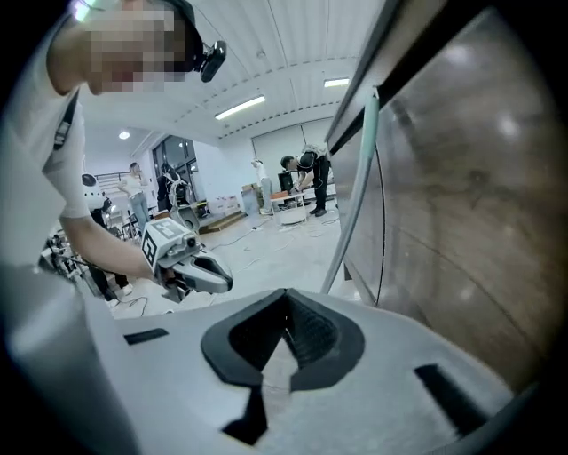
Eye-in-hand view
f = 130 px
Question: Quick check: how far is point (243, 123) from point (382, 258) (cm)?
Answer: Somewhere around 504.6 centimetres.

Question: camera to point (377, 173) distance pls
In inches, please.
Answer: Somewhere near 9.1 inches.

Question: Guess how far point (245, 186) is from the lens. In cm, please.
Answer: Its depth is about 456.1 centimetres.

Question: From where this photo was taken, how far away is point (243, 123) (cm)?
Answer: Roughly 368.6 centimetres.

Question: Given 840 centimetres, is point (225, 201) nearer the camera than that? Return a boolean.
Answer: true

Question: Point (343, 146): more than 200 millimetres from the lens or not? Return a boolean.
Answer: true

